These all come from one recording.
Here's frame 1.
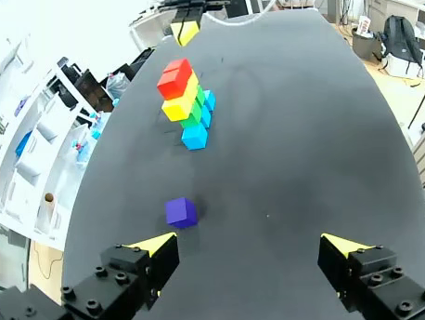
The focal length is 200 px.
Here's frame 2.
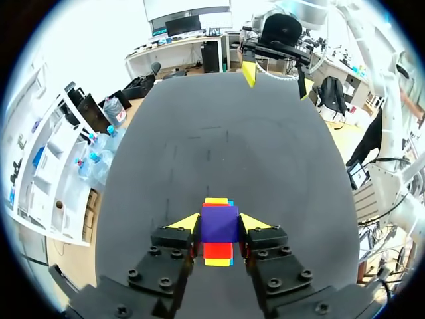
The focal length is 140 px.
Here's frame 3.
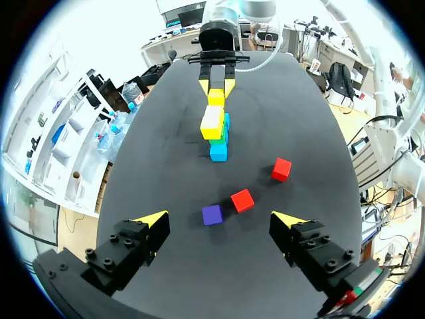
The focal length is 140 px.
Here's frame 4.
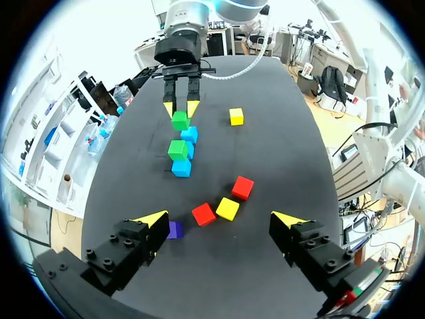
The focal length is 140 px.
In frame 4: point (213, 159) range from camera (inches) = 11.9
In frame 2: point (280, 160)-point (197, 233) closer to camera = point (197, 233)
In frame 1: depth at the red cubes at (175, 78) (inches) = 9.7
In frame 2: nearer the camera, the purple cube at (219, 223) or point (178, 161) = purple cube at (219, 223)
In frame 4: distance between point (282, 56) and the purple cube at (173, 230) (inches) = 123.3
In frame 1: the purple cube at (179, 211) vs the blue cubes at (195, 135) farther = blue cubes
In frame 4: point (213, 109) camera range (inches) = 15.0
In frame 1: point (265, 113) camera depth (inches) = 12.4
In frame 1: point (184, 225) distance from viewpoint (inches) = 9.8
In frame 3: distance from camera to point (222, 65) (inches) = 19.9
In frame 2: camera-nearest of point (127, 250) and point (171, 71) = point (127, 250)
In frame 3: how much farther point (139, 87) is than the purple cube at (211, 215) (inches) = 57.9
